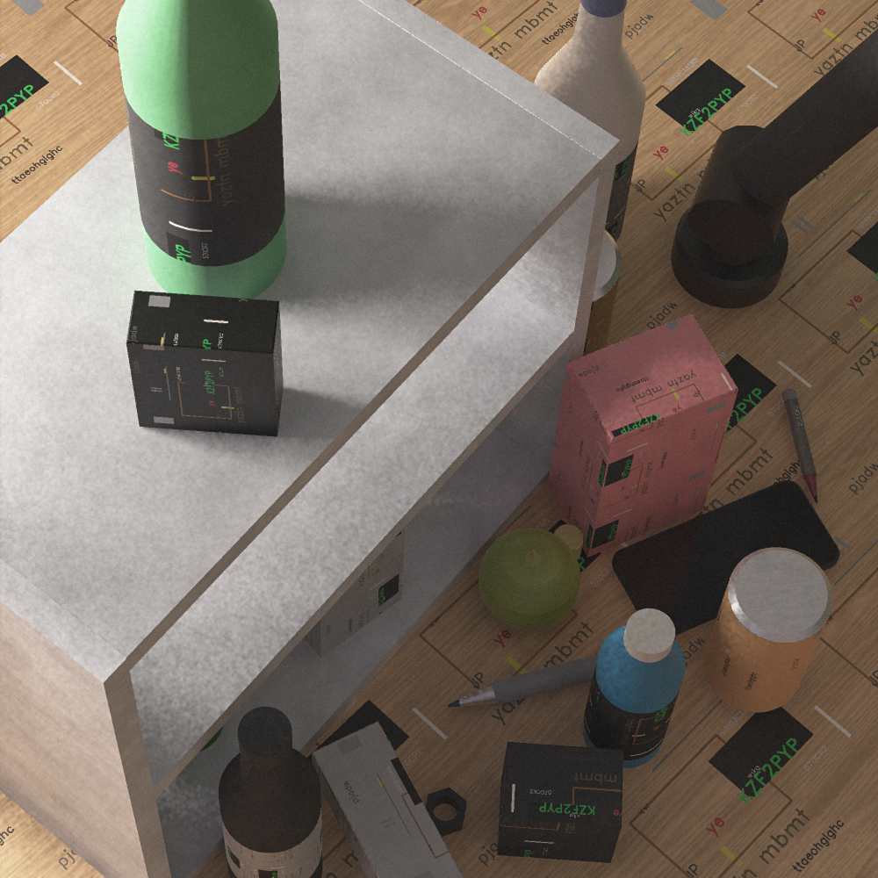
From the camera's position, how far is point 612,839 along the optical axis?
146.0 centimetres

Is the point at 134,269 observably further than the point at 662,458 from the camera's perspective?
No

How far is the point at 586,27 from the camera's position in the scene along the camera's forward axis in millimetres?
1488

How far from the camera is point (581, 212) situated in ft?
4.439

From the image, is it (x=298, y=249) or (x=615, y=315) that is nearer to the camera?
(x=298, y=249)

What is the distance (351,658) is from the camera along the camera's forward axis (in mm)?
1544

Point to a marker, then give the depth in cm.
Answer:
(531, 683), 154.1 cm

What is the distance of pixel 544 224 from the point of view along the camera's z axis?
128.5cm

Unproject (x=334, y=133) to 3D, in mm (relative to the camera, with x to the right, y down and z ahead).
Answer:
(-59, -171, 1302)

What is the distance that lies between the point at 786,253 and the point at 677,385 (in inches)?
10.18

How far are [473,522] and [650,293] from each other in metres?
0.240

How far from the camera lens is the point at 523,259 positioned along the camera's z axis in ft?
4.710

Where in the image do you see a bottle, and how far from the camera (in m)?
(635, 687), 1.428 m

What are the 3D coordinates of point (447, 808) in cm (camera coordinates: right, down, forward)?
(0.5, 23.9, 151.4)

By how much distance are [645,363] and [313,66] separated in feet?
1.005

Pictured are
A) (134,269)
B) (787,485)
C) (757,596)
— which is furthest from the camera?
(787,485)

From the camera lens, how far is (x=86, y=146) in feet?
5.766

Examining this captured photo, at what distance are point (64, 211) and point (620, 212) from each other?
50.4 centimetres

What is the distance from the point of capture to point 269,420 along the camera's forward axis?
119.1 centimetres
